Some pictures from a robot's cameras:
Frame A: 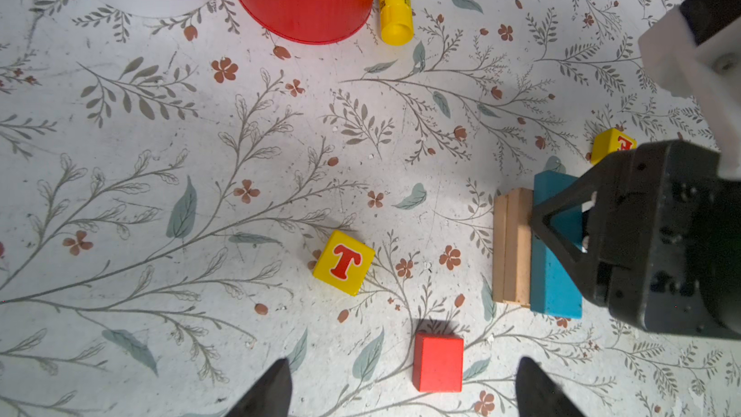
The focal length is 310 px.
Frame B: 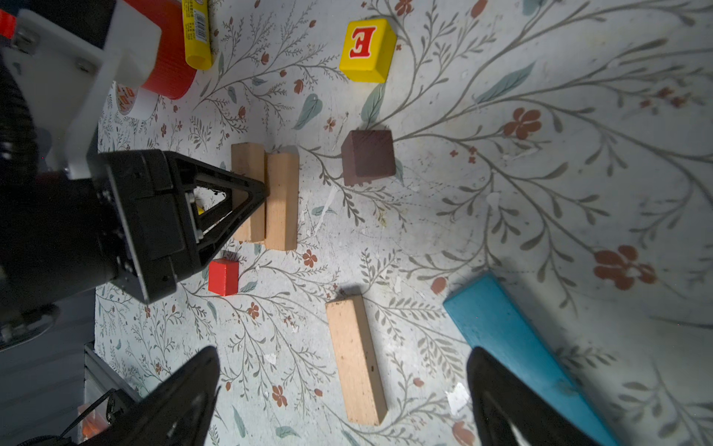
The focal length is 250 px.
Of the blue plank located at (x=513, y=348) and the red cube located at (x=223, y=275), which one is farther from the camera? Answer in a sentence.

Of the two, the red cube located at (x=223, y=275) and the blue plank located at (x=513, y=348), the farther is the red cube.

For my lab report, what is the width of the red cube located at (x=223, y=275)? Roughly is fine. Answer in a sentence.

The physical width of the red cube located at (x=223, y=275) comes out to 3 cm.

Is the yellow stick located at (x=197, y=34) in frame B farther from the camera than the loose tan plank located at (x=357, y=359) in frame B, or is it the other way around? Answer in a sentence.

Comparing the yellow stick located at (x=197, y=34) in frame B with the loose tan plank located at (x=357, y=359) in frame B, the object at greater depth is the yellow stick.

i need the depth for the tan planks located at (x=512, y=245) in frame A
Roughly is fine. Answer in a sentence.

The range from the camera to the tan planks located at (x=512, y=245) in frame A is 22 cm.

